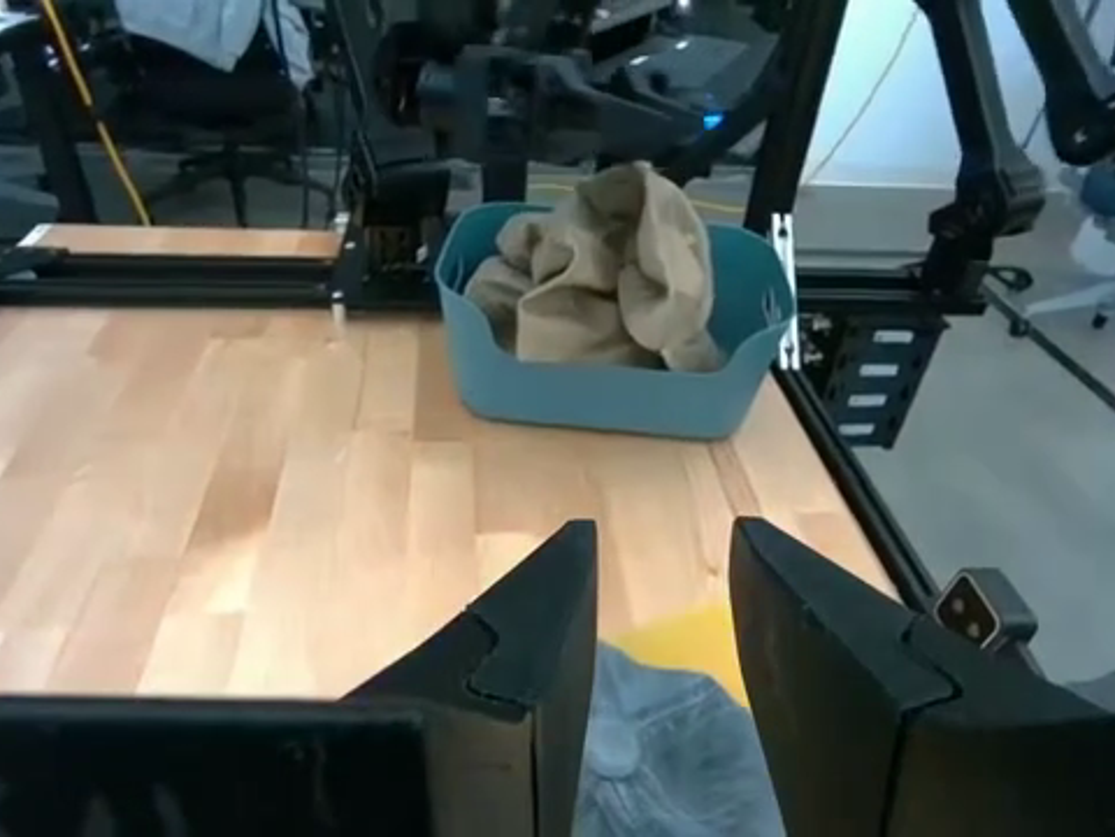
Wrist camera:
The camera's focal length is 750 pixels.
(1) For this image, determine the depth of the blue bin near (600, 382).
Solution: 573 millimeters
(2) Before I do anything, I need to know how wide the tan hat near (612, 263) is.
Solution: 188 millimeters
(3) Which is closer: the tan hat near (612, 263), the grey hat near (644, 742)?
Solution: The grey hat
